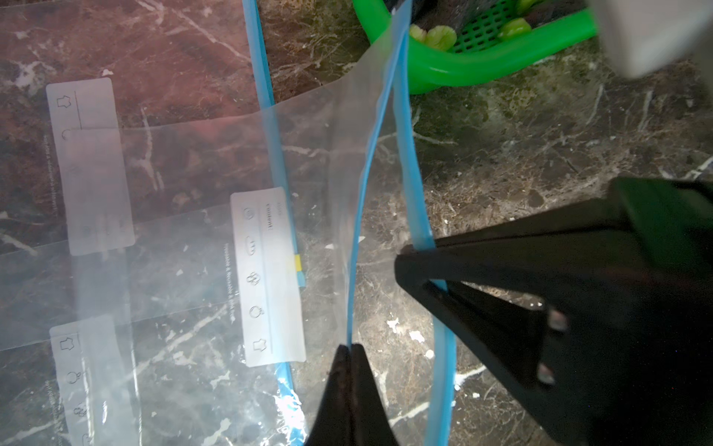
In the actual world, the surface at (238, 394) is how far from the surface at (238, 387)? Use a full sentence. The estimated distance from the surface at (238, 387) to the surface at (238, 394) is 0.2 inches.
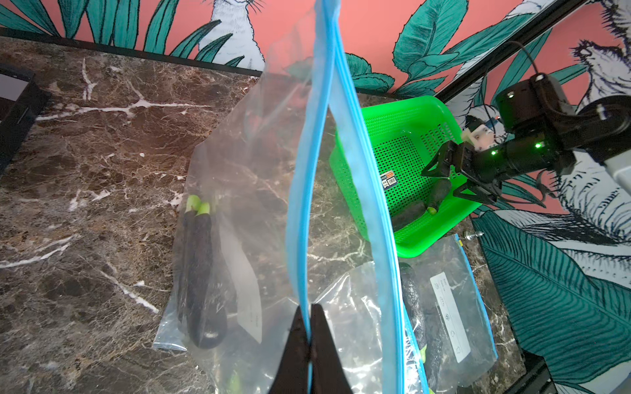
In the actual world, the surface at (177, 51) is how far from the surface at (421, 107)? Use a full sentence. The estimated distance from the surface at (421, 107) to the surface at (177, 51) is 21.2 inches.
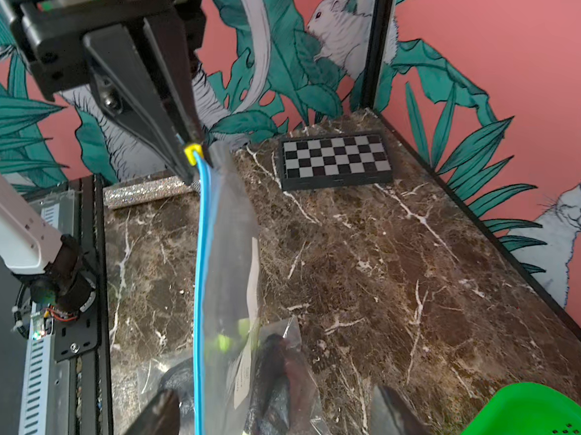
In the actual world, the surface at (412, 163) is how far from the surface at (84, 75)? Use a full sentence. The estimated distance from the surface at (84, 75) to the surface at (412, 163) is 28.2 inches.
